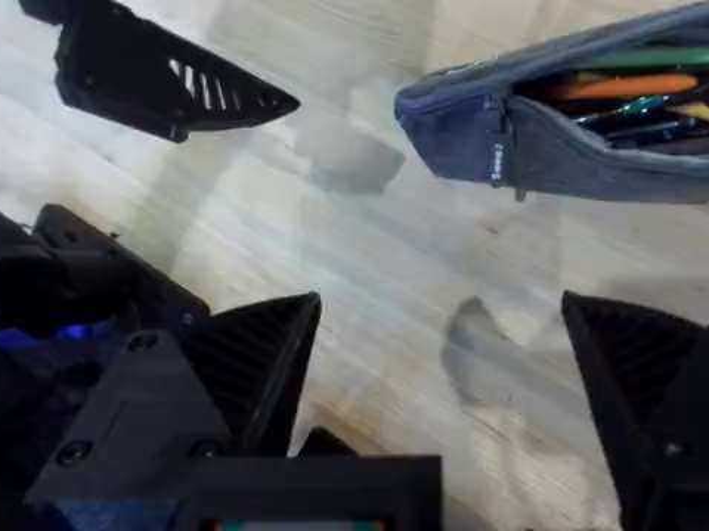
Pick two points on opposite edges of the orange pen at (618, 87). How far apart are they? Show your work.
Actual size ≈ 7.8 cm
Edge pixels: (554, 93), (697, 81)
Size in the image = √((697 - 554)² + (93 - 81)²) = 144 px
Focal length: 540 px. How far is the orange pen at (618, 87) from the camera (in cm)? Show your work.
Depth = focal length · actual size / size in the image = 540 · 7.8 / 144 = 29.2 cm
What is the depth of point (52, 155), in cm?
50.9
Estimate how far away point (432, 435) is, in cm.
39.9
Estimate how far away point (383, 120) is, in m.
0.414
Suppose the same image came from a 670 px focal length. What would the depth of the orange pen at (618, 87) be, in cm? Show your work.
Depth = focal length · actual size / size in the image = 670 · 7.8 / 144 = 36.3 cm
